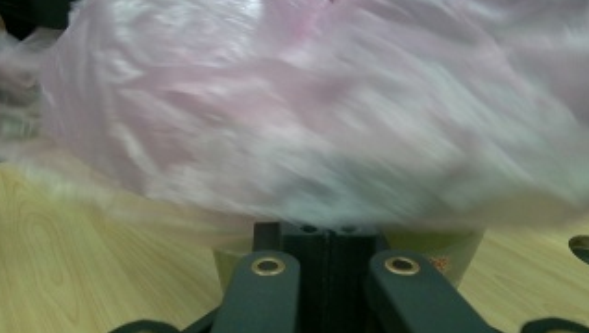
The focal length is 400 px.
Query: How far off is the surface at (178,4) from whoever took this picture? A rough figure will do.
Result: Approx. 13cm.
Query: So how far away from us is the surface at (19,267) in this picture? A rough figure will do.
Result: Approx. 34cm.
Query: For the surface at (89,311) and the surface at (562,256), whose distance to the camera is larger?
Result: The surface at (562,256).
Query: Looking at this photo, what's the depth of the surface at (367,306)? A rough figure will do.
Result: Approx. 8cm.
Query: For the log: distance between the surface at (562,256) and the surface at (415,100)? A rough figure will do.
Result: Approx. 35cm.
